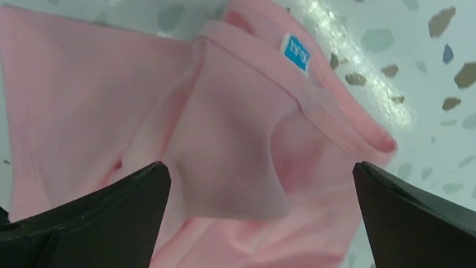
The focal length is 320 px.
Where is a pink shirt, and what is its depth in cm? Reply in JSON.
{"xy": [239, 173], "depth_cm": 17.1}
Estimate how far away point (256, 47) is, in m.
0.170
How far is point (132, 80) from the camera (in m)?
0.216
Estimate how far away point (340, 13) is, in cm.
20.1
